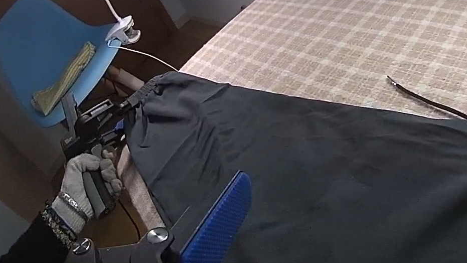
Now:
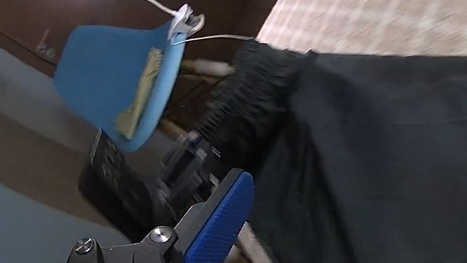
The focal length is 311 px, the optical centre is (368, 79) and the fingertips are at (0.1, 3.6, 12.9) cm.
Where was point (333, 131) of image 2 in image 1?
[231, 136]
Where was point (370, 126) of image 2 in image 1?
[257, 135]
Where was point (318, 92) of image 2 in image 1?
[226, 110]
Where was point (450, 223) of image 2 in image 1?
[295, 196]
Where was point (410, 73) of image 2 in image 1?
[290, 107]
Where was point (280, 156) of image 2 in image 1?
[188, 149]
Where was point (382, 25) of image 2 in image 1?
[281, 77]
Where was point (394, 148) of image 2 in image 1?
[269, 149]
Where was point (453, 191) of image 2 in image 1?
[300, 177]
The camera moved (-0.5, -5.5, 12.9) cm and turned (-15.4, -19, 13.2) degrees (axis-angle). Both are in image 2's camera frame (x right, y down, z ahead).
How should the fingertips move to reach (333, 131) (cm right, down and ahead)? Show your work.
Match in image 1: (231, 136)
Lens distortion: too large to triangulate
Depth ≈ 26.9 cm
Right of the camera = (x - centre x) * depth / focal length = (333 - 368) * 26.9 / 311 = -3.0 cm
Down from the camera = (y - centre y) * depth / focal length = (131 - 79) * 26.9 / 311 = 4.5 cm
Offset = (right, down, depth) - fingertips = (-3.0, 4.5, 26.9) - (0.1, 3.6, 12.9) = (-3.1, 0.9, 14.0) cm
Between the fingers? no
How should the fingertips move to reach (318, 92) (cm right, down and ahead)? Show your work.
Match in image 1: (226, 110)
Lens distortion: too large to triangulate
Depth ≈ 30.2 cm
Right of the camera = (x - centre x) * depth / focal length = (318 - 368) * 30.2 / 311 = -4.9 cm
Down from the camera = (y - centre y) * depth / focal length = (92 - 79) * 30.2 / 311 = 1.3 cm
Offset = (right, down, depth) - fingertips = (-4.9, 1.3, 30.2) - (0.1, 3.6, 12.9) = (-5.0, -2.3, 17.3) cm
Between the fingers? no
